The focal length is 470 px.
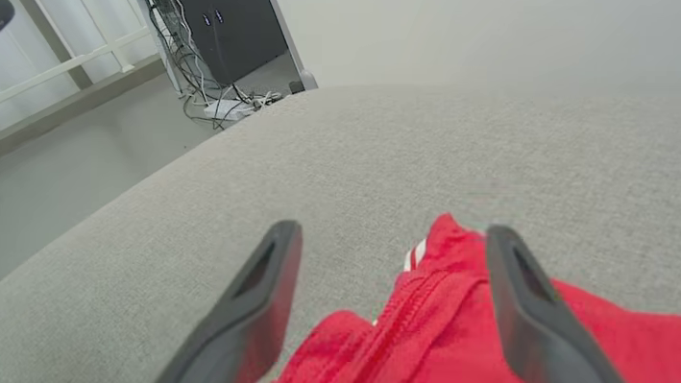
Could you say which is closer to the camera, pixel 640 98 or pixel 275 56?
pixel 640 98

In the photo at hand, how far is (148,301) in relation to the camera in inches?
12.42

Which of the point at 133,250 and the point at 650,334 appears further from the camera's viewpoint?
the point at 133,250

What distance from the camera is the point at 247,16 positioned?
6.994 ft

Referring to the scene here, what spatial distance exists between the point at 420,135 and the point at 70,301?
288 millimetres

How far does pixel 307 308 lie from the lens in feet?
0.824

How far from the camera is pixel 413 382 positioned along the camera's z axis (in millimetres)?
147

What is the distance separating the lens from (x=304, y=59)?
1166 millimetres

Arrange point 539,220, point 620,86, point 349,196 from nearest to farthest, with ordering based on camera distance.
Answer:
1. point 539,220
2. point 349,196
3. point 620,86

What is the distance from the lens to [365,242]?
0.920ft

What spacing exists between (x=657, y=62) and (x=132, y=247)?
0.635 meters

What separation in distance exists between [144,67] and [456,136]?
9.059 ft

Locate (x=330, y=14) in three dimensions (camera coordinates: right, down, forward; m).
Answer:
(-0.017, -0.368, 1.007)

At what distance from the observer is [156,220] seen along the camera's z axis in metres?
0.419

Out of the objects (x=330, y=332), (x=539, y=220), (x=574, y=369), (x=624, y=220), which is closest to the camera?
(x=574, y=369)

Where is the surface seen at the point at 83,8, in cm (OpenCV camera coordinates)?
(-126.6, -91.0, 252.2)

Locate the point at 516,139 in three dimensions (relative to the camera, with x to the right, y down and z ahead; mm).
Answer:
(126, -38, 328)

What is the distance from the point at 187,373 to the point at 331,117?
445mm

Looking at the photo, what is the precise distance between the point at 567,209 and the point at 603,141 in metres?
0.081

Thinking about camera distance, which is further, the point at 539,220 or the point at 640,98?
the point at 640,98

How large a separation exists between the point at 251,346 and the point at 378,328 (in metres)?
0.091

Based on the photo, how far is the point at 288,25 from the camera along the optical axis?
1.135 m

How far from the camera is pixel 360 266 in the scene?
0.263 m
